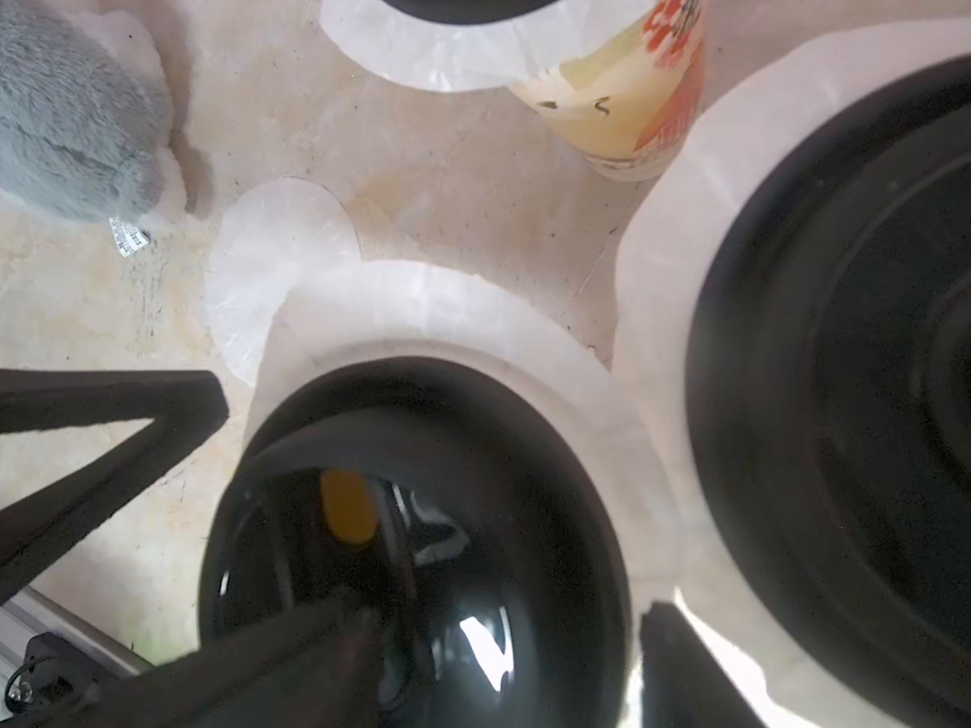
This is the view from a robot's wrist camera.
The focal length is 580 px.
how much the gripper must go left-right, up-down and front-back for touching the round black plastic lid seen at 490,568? left by 0.003 m, then up by 0.015 m, then forward by 0.004 m
